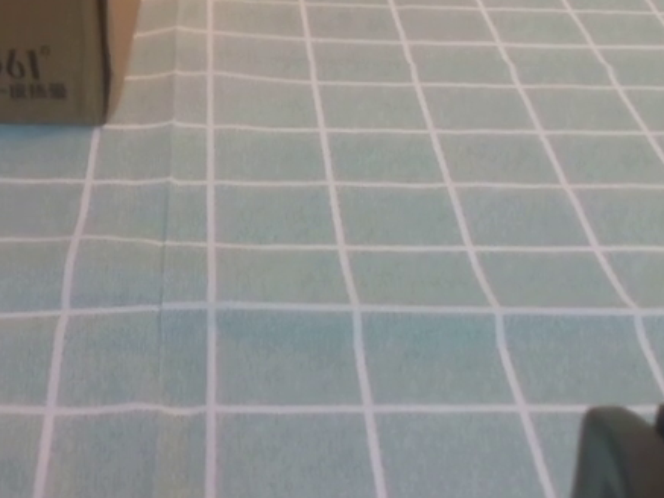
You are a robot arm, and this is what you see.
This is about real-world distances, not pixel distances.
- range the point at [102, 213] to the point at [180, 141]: 2.4 inches
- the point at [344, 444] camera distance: 11.1 inches
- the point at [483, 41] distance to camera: 20.2 inches
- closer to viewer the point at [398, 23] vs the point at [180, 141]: the point at [180, 141]
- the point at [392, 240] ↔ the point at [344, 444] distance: 4.2 inches
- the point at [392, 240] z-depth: 14.4 inches
